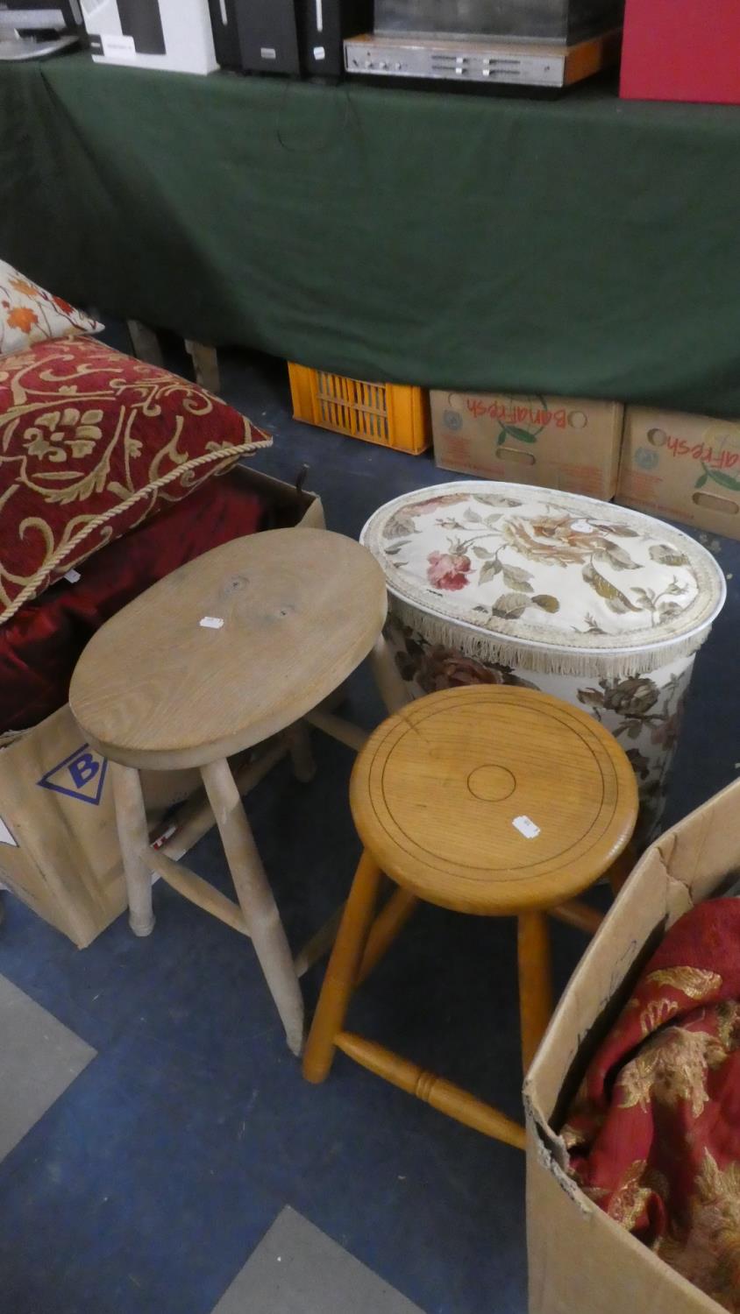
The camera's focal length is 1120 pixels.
Q: check: width of the honey colored round stool at pixel (473, 854) < 0.11 m? (Y/N)
A: N
Q: what length is the honey colored round stool at pixel (473, 854)
A: 0.44 m
Q: Compute the depth of the pale wooden stool at pixel (228, 703) in camera coordinates.
A: 1.22 m
Q: What does the pale wooden stool at pixel (228, 703) measure across?
A: 0.34 m
